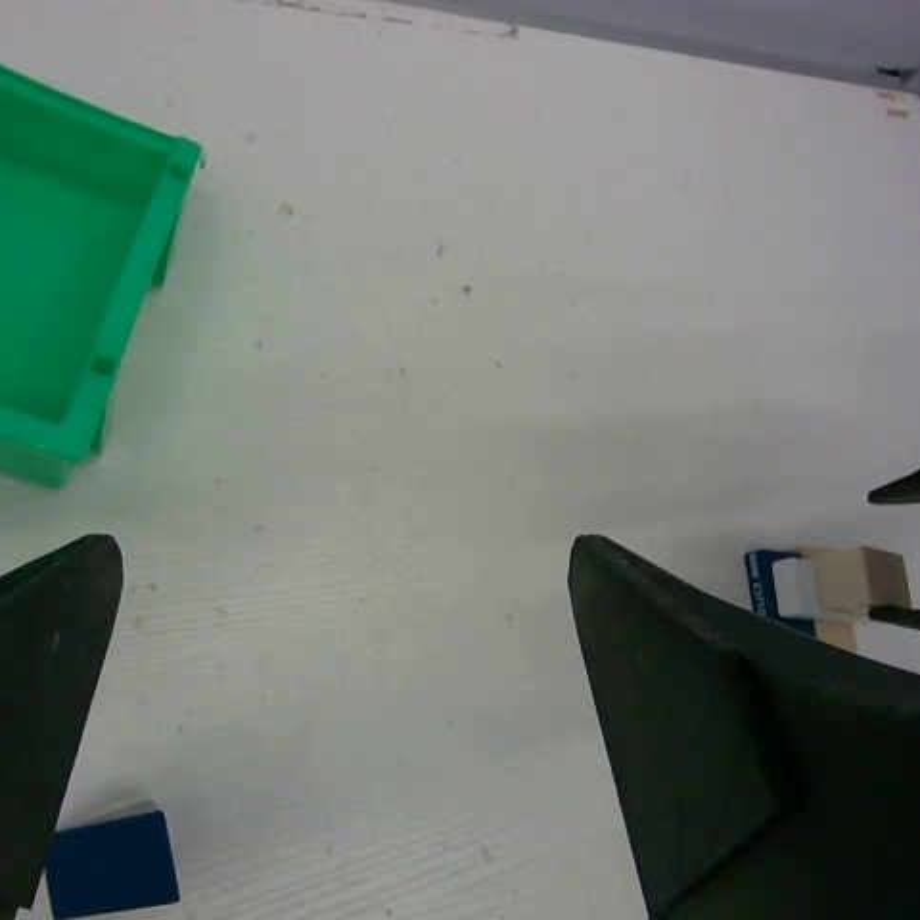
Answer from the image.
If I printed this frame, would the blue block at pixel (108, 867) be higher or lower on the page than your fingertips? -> Lower.
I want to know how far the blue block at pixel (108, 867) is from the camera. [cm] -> 26.4 centimeters.
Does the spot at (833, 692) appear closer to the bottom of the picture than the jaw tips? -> Yes.
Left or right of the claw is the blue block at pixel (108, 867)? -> Left.
